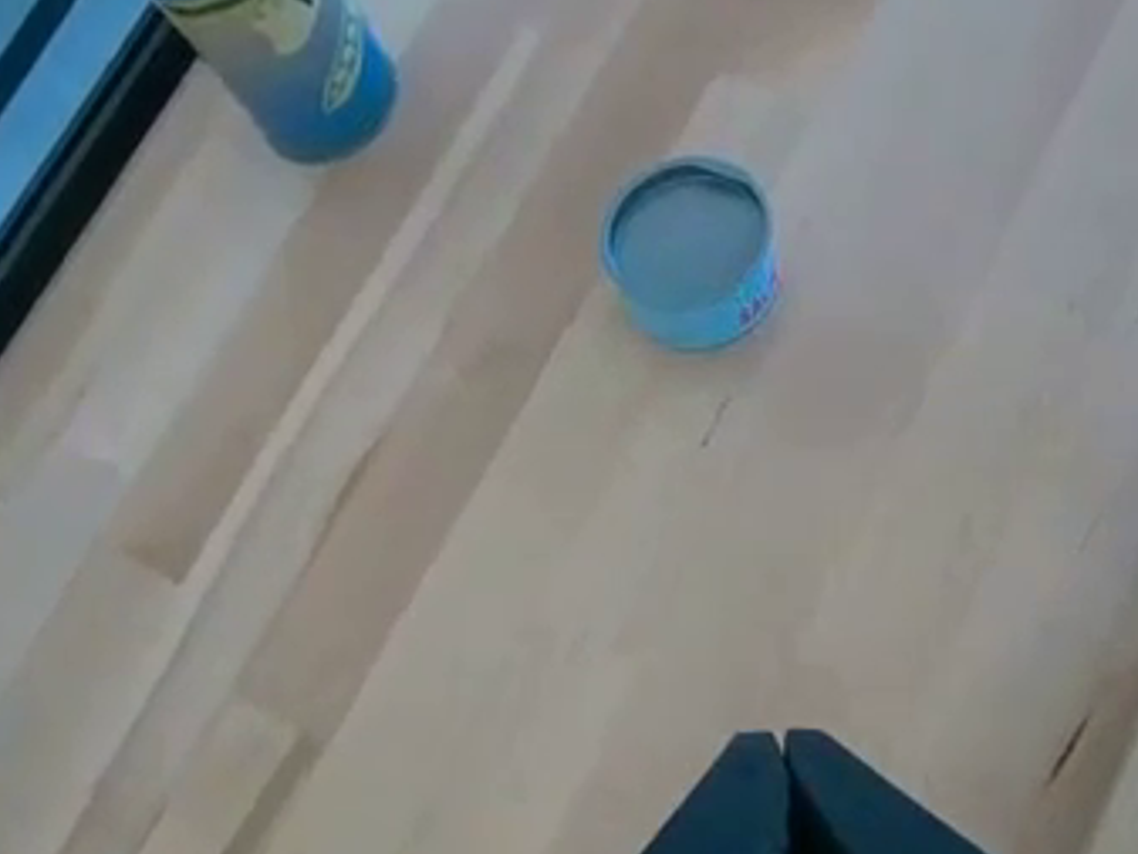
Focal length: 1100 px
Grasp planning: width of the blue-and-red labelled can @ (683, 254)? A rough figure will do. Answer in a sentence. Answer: My estimate is 63mm.
